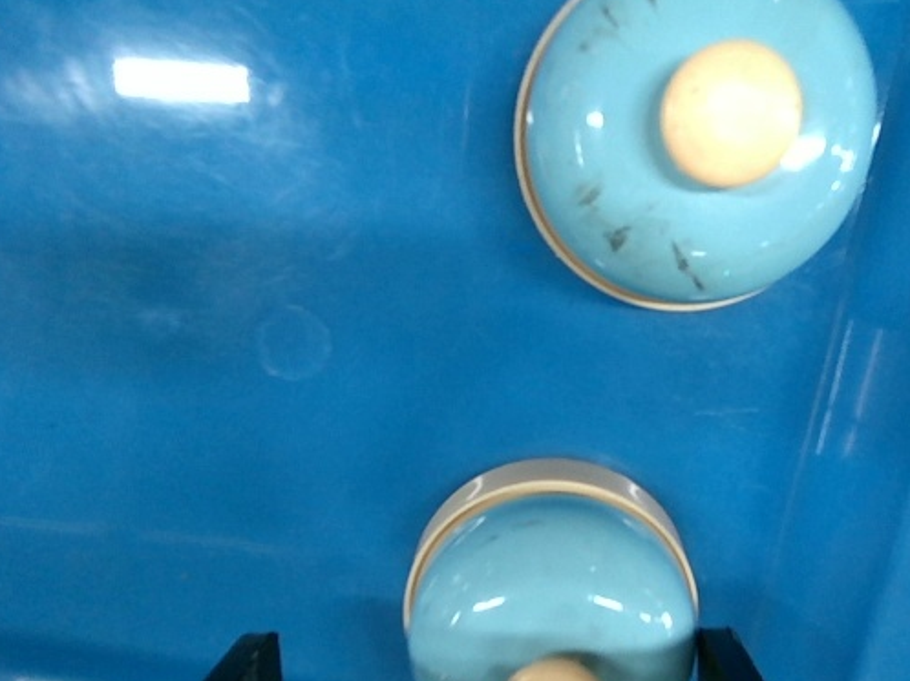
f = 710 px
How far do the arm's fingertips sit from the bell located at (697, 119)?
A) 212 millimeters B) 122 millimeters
B)
